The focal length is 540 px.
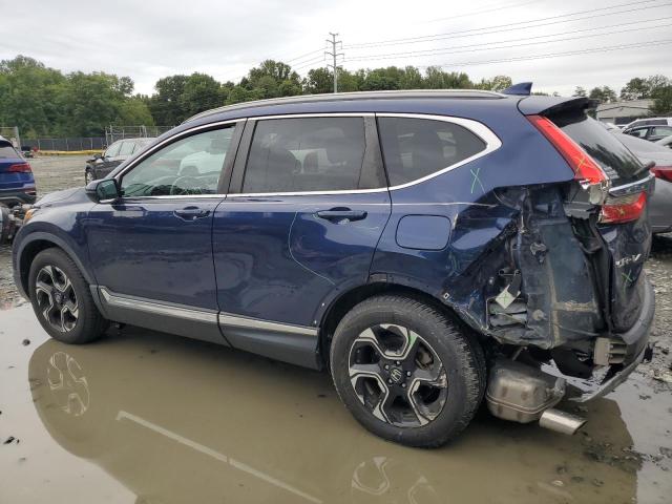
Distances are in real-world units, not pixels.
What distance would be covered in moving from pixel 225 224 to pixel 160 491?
154 centimetres

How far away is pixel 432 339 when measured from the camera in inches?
107

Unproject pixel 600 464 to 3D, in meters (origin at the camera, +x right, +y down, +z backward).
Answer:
(1.38, 1.11, -2.80)

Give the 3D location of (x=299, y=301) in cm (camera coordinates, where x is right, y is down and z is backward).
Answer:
(-21, 29, -315)

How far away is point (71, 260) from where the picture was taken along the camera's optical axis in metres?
4.29

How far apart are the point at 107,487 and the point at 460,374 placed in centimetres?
186

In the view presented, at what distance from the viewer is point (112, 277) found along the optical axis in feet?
13.1

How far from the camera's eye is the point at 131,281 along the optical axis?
12.8ft

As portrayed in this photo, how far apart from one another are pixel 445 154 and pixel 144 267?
7.44 feet

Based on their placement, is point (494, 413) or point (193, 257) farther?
point (193, 257)

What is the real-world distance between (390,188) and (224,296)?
1319 millimetres

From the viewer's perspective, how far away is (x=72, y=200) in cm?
429

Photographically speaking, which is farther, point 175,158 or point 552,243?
point 175,158

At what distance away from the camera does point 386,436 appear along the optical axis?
299 centimetres

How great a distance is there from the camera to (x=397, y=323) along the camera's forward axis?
282cm

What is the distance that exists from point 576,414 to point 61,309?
3.95m

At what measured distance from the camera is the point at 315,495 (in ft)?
8.60

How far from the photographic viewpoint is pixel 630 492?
8.45 ft

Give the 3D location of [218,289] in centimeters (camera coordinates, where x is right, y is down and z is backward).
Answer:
(-75, 24, -346)

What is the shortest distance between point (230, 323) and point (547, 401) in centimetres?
192

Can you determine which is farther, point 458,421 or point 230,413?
point 230,413

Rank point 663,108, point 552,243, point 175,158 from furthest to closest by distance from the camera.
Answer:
point 663,108 → point 175,158 → point 552,243

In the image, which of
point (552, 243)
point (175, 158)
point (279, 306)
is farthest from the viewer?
point (175, 158)
